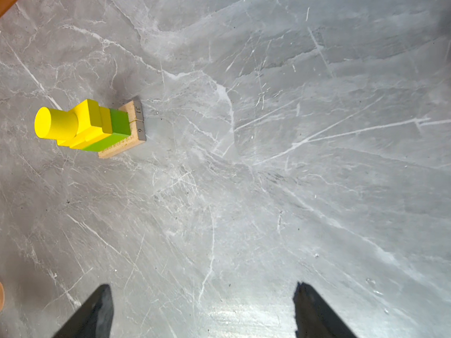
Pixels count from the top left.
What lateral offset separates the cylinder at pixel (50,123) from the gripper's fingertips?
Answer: left by 5.9in
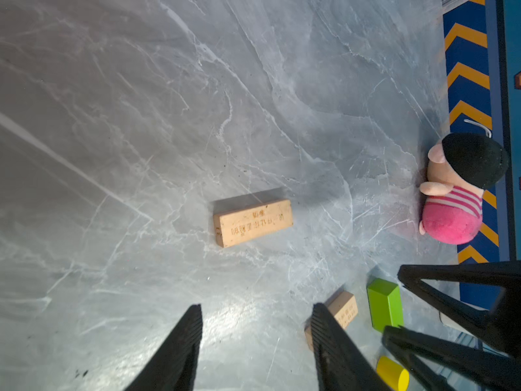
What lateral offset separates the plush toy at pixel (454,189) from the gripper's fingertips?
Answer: right by 12.8in
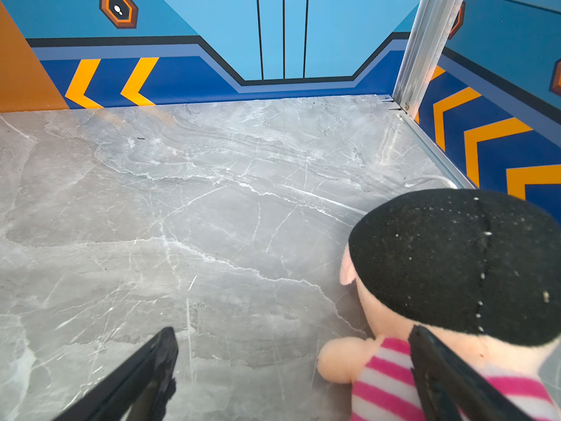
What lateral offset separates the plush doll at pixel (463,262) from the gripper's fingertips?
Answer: right by 3.2in
